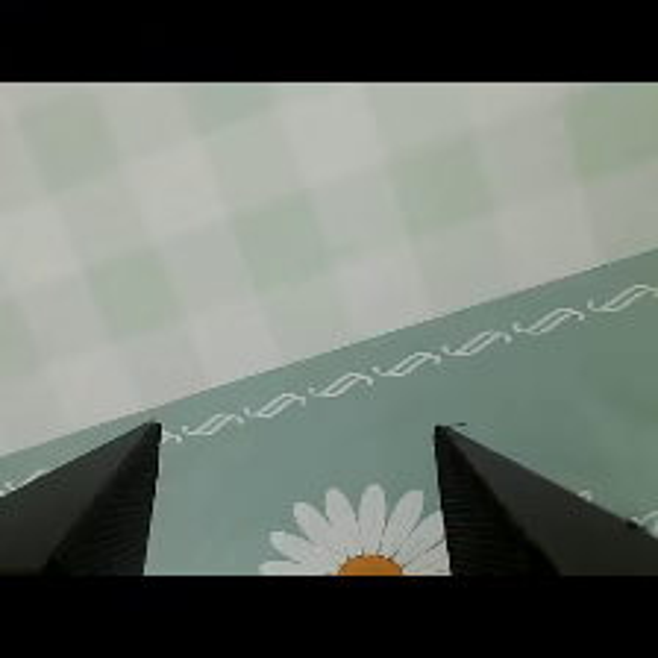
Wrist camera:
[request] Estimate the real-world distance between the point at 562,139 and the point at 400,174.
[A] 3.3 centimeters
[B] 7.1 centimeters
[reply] B
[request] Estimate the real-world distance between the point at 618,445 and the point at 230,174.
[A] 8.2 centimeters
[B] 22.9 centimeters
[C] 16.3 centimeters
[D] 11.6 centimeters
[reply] B
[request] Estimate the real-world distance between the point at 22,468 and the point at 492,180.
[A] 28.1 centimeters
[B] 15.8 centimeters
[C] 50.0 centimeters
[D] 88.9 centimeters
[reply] A
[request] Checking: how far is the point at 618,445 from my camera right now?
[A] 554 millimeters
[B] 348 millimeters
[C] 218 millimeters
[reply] B
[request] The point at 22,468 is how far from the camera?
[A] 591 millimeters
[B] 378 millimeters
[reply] B
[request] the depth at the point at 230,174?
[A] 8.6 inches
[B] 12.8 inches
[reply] B
